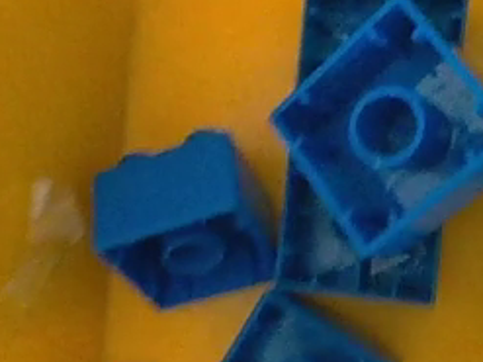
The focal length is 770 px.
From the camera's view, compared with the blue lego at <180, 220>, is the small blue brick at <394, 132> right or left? right
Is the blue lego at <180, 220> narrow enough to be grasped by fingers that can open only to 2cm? no
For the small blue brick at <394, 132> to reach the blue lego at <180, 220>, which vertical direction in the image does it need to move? down
